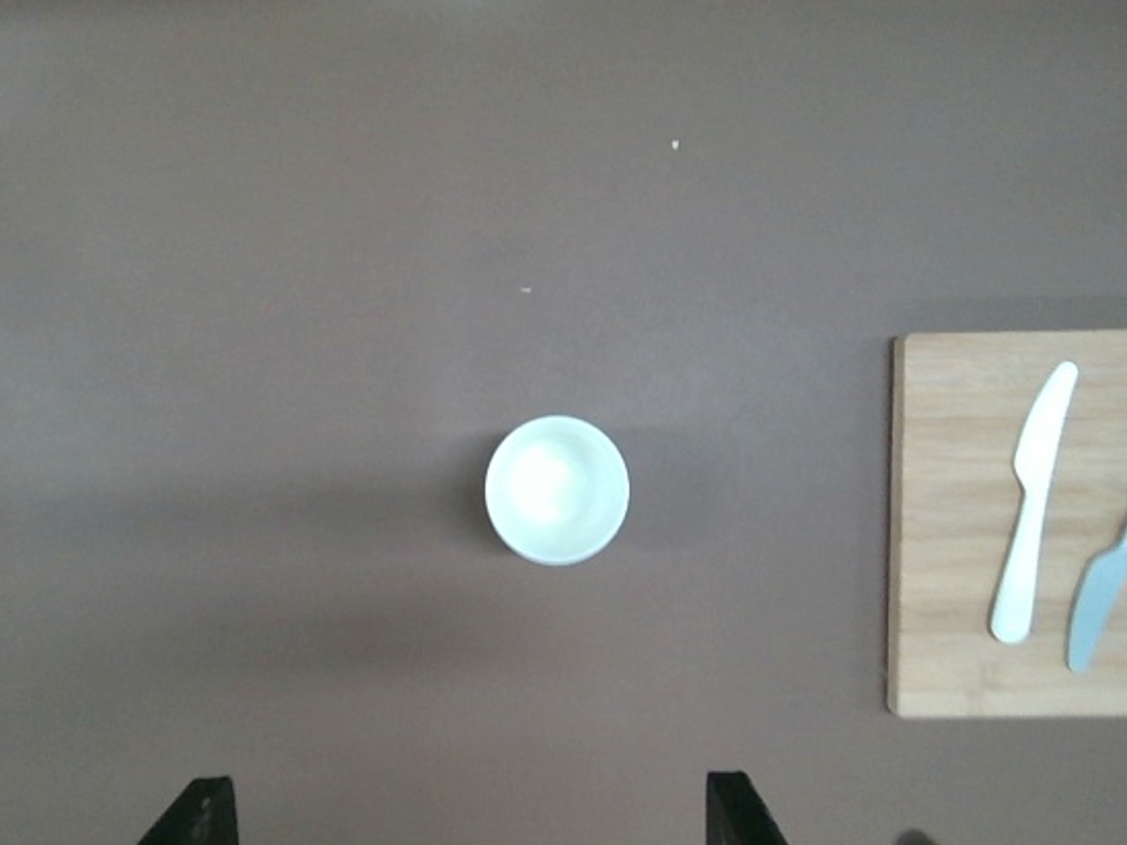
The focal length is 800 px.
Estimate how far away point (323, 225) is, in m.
0.491
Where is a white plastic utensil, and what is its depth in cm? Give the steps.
Pixel: (1041, 432)
Endpoints: (1004, 642), (1053, 371)
Span in pixels = sqrt((1053 - 1004)^2 + (642 - 371)^2) = 275 px
True span: about 16.8 cm
Depth = focal length * true span / span in pixels = 800 * 16.8 / 275 = 48.9 cm
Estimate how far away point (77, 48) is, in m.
0.486
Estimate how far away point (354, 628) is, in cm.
50.6
